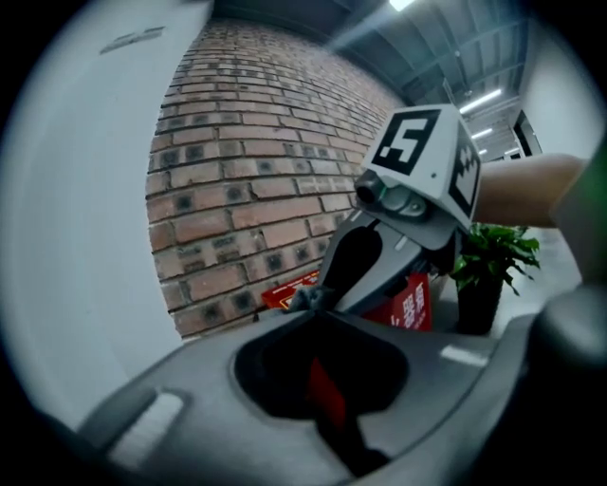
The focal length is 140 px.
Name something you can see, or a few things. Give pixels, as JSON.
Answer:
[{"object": "green potted plant", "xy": [487, 265]}]

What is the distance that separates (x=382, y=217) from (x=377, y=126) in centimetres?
96.1

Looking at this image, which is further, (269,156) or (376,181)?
(269,156)

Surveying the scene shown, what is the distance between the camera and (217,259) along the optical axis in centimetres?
26.1

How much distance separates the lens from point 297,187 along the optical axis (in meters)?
0.372

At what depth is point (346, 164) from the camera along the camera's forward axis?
1.589 ft

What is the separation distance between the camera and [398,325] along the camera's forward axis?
20.7cm

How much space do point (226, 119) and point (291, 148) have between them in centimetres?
20.8

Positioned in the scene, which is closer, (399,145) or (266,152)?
(399,145)

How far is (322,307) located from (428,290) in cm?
34.5

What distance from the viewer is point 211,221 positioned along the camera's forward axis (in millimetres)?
264

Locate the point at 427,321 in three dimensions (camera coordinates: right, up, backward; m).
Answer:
(0.313, -0.212, -0.282)

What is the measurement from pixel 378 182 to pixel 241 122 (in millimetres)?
428

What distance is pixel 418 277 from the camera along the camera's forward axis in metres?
0.260

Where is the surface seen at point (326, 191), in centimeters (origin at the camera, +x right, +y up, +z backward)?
(5.6, 15.1, -41.9)

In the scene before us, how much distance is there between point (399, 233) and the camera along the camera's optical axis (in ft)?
0.327

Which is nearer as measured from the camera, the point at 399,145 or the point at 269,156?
the point at 399,145

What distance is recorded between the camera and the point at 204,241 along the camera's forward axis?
25.3cm
